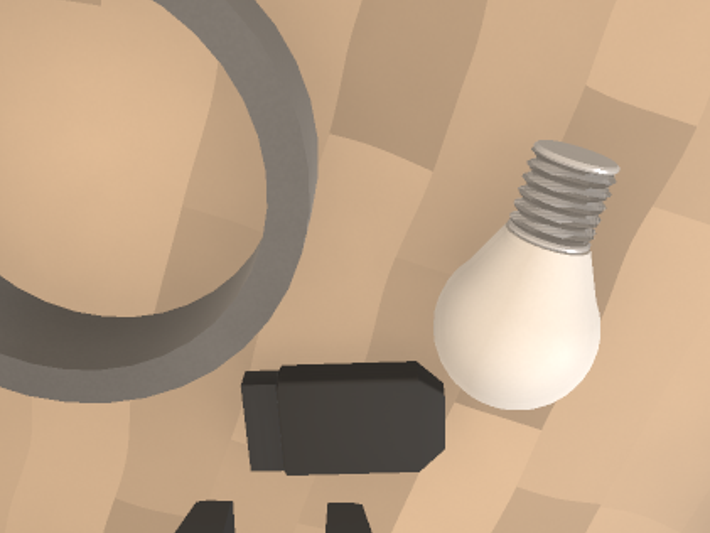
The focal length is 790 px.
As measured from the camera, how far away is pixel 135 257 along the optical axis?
174mm

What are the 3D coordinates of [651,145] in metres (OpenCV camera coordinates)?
(0.061, -0.025, 0.161)

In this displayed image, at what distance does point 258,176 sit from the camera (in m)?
0.166

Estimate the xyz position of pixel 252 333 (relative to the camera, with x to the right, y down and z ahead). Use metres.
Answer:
(-0.020, 0.013, 0.153)

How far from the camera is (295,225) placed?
144 mm

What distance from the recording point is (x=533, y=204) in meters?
0.147

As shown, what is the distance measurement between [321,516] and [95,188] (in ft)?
0.323

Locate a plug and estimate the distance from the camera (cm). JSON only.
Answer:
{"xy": [343, 419], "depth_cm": 17.8}

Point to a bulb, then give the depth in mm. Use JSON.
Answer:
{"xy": [530, 289], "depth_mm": 144}

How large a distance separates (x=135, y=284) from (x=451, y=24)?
8.8 centimetres

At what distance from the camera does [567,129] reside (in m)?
0.161

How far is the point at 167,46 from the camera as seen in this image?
0.513 ft

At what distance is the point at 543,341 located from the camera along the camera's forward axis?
0.469 ft

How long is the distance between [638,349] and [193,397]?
10.5 centimetres

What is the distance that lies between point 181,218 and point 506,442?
9.4cm

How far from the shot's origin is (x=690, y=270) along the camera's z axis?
0.564 ft
